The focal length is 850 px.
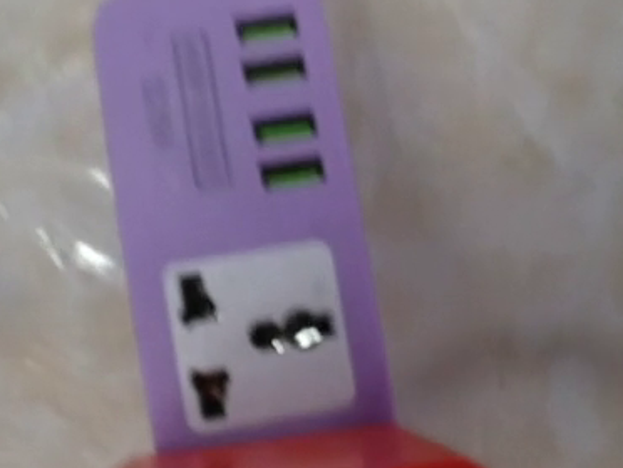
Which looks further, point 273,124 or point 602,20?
point 602,20

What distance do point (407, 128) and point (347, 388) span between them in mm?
70

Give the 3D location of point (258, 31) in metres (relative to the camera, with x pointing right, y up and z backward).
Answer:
(-0.011, 0.042, -0.176)

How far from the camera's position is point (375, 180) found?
0.670 ft

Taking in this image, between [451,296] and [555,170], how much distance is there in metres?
0.041

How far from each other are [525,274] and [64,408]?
0.375 feet

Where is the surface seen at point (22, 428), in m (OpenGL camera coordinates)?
(-0.068, -0.045, -0.191)

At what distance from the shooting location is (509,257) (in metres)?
0.204

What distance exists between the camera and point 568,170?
20.7 centimetres

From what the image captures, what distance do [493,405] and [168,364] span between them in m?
0.080

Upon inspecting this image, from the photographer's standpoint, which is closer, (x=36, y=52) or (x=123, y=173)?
(x=123, y=173)

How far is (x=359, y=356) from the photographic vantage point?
0.551 ft

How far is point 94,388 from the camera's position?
0.635ft

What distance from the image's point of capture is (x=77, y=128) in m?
0.201

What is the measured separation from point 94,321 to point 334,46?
0.288 ft

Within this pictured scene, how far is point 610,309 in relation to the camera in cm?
20.4

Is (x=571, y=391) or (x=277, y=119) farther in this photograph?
(x=571, y=391)

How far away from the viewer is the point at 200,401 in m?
0.165

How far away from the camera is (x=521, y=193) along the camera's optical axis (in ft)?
0.676

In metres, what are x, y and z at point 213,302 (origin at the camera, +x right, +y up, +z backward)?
(-0.019, -0.013, -0.167)

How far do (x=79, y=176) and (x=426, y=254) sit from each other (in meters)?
0.085
